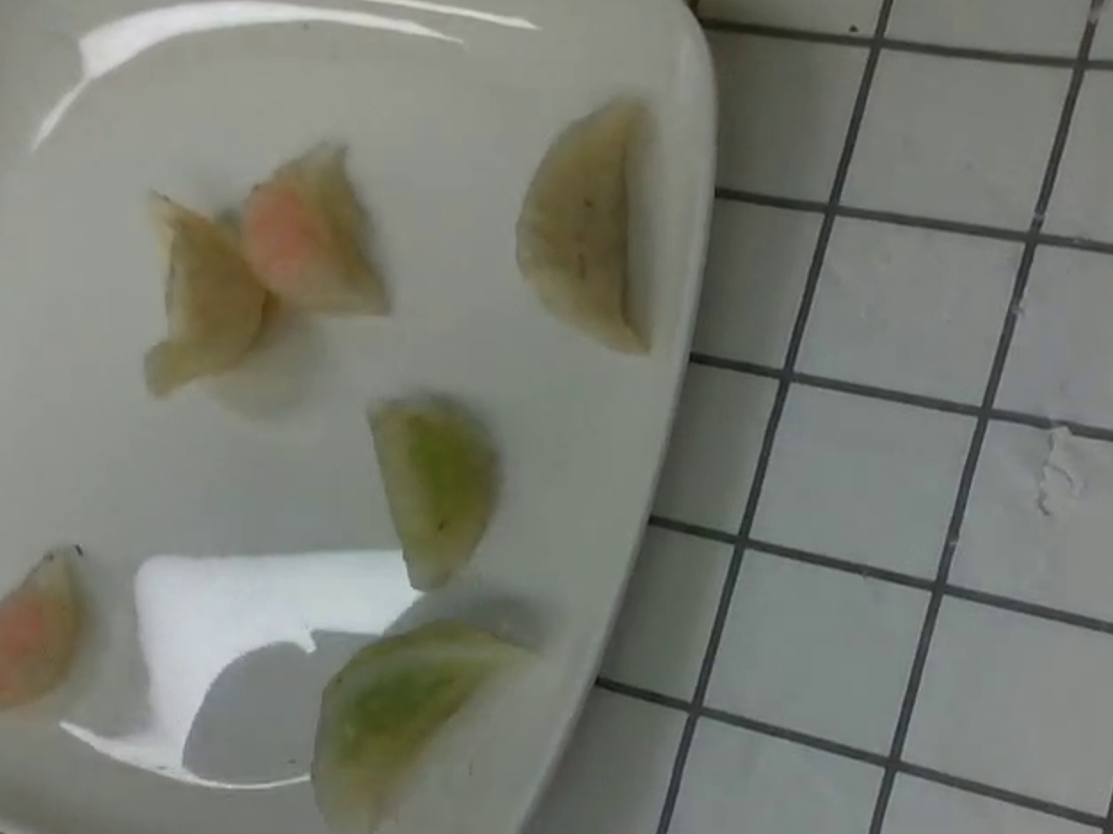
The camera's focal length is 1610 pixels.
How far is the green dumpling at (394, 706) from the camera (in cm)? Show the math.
Actual span ≈ 5.2 cm
Opposite edges: (317, 797), (464, 625)
Span in pixels = √((464 − 317)² + (797 − 625)²) = 226 px
Distance from the camera = focal length × actual span / span in pixels = 1610 × 5.2 / 226 = 37.0 cm
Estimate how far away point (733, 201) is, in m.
0.38
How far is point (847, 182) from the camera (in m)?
0.37
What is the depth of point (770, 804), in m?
0.36
